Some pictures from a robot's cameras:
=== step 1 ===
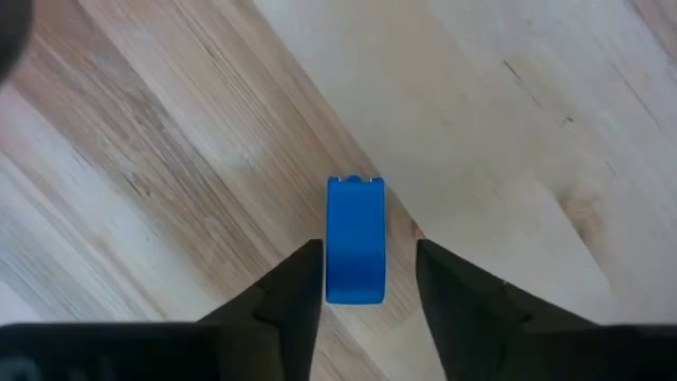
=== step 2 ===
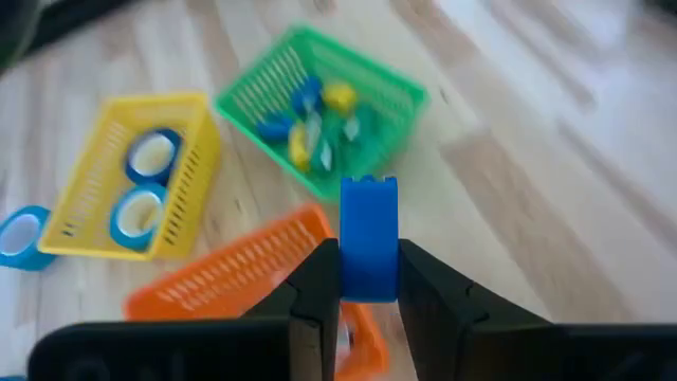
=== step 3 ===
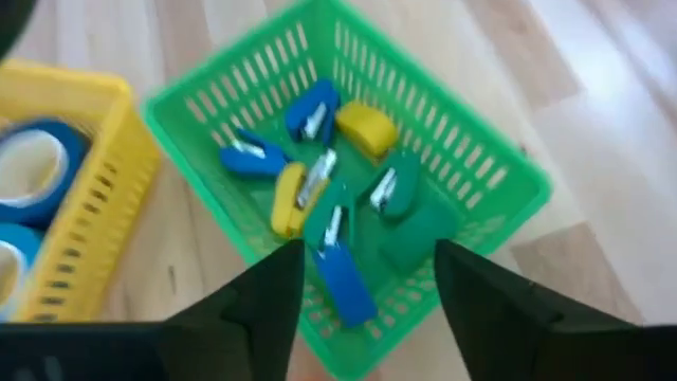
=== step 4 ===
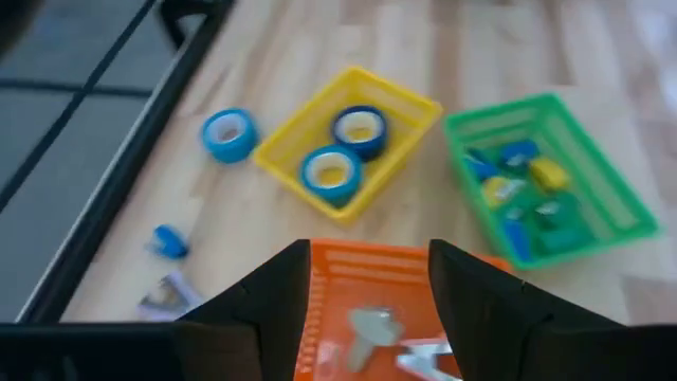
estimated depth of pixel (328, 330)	28.4 centimetres
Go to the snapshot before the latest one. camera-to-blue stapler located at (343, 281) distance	15.6 centimetres
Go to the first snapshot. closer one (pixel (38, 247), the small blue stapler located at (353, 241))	the small blue stapler located at (353, 241)
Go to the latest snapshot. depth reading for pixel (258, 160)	31.5 centimetres
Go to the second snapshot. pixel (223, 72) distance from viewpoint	39.4 centimetres
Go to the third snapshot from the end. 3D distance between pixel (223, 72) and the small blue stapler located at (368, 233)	36.1 centimetres
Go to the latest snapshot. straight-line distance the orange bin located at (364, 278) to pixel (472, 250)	10.2 centimetres
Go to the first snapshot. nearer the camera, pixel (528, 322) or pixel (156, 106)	pixel (528, 322)
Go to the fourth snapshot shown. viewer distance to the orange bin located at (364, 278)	29.8 centimetres
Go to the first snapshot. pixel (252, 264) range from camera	12.1 centimetres
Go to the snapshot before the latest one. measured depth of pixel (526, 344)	6.3 centimetres
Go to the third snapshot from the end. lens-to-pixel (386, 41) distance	35.9 centimetres
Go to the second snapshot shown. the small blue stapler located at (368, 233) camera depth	9.9 centimetres
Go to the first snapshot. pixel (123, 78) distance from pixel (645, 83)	16.9 centimetres
